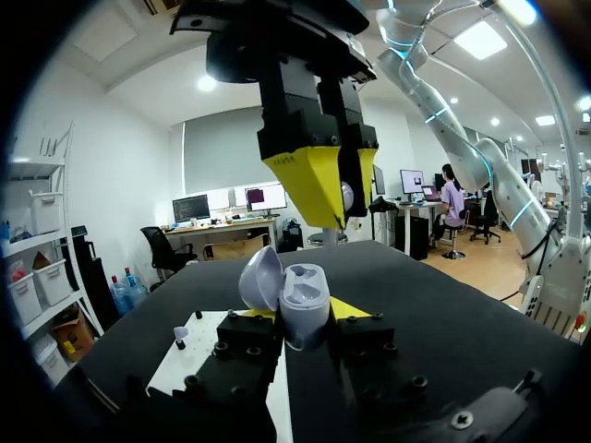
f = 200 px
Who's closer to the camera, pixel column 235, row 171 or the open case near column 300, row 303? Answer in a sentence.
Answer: Out of pixel column 235, row 171 and the open case near column 300, row 303, closest to the camera is the open case near column 300, row 303.
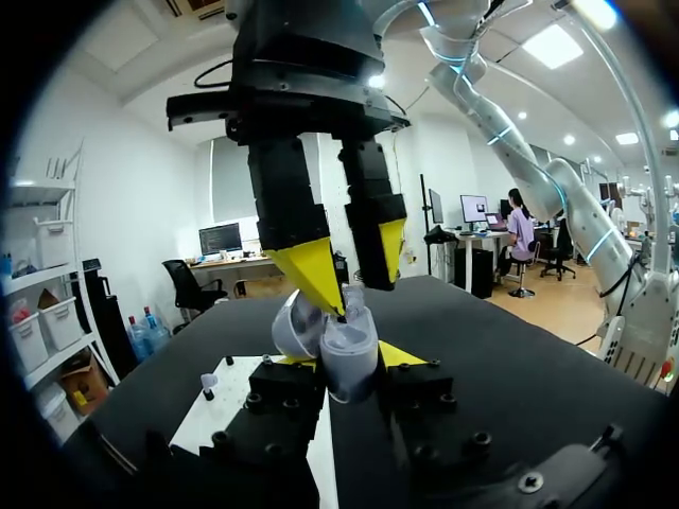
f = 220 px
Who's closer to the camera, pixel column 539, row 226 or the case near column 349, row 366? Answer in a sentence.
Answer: Out of pixel column 539, row 226 and the case near column 349, row 366, closest to the camera is the case near column 349, row 366.
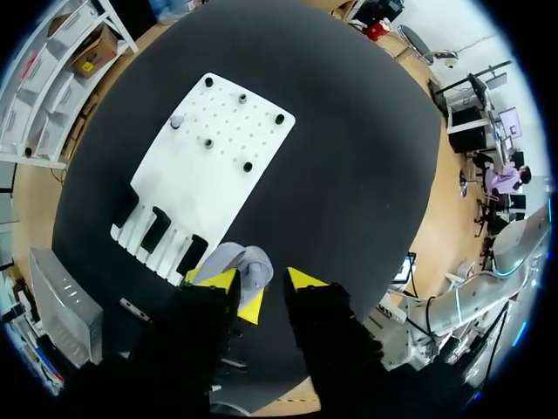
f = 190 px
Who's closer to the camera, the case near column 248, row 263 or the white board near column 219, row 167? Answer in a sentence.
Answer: Out of the case near column 248, row 263 and the white board near column 219, row 167, closest to the camera is the case.
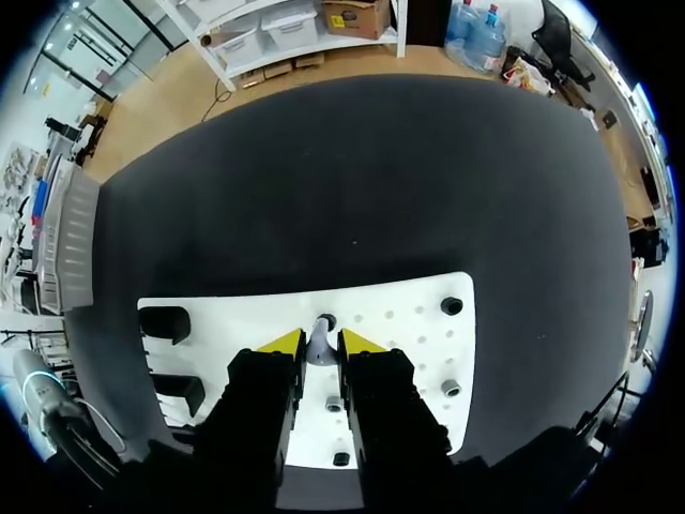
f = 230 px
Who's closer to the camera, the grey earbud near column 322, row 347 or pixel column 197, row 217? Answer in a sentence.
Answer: Out of the grey earbud near column 322, row 347 and pixel column 197, row 217, closest to the camera is the grey earbud near column 322, row 347.
